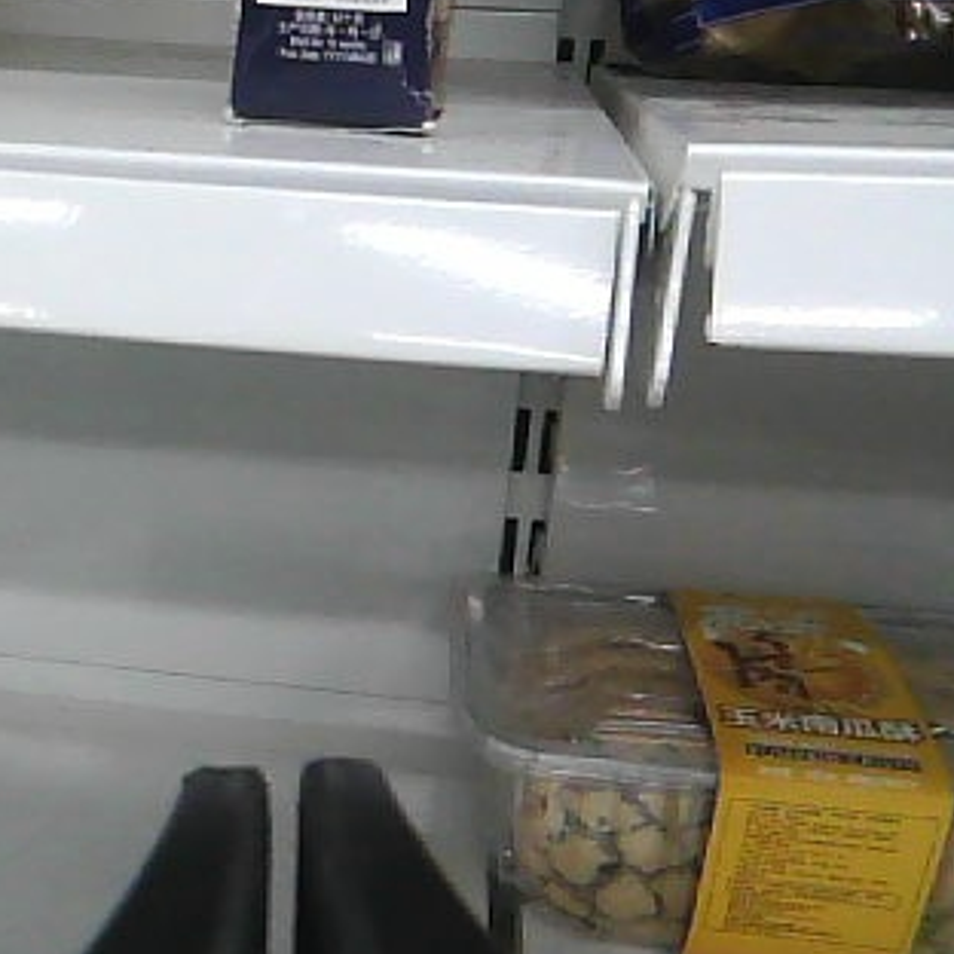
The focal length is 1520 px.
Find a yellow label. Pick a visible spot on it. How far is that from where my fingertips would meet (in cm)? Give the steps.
Where the fingertips would meet: at (276, 873), depth ≈ 12.0 cm
Yellow label: at (836, 790), depth ≈ 48.8 cm
Ahead = object depth - fingertip depth = 48.8 - 12.0 = 36.8 cm
Right of the fingertips ≈ 17.9 cm
Down from the fingertips ≈ 6.5 cm
Distance = √(ahead² + right² + down²) = √(36.8² + 17.9² + 6.5²) = 41.4 cm
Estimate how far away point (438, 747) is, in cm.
67.7
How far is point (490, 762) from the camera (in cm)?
54.4
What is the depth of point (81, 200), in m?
0.27
